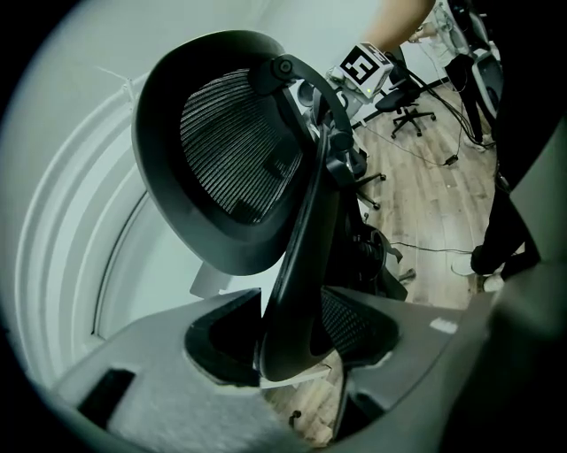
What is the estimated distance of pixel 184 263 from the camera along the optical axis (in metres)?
0.965

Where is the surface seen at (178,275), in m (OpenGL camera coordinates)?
(-0.910, -0.427, -0.919)

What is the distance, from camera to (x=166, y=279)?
2.816 ft

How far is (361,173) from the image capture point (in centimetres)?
99.1

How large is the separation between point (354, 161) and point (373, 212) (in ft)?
1.694

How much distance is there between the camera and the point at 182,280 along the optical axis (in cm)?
92.9

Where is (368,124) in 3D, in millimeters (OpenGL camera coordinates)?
(1602, 1974, -1980)

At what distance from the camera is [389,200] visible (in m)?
1.051

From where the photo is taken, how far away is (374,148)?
61.14 inches

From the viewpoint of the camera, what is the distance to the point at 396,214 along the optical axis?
36.97 inches

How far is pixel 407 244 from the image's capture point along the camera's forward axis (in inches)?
30.51

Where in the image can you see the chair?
(230, 150)
